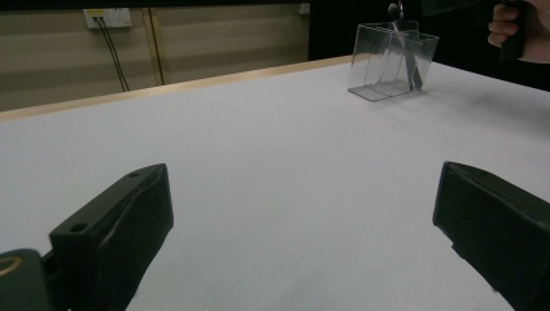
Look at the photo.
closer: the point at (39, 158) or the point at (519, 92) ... point at (39, 158)
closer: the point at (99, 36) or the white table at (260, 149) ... white table at (260, 149)
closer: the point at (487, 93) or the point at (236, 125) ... point at (236, 125)
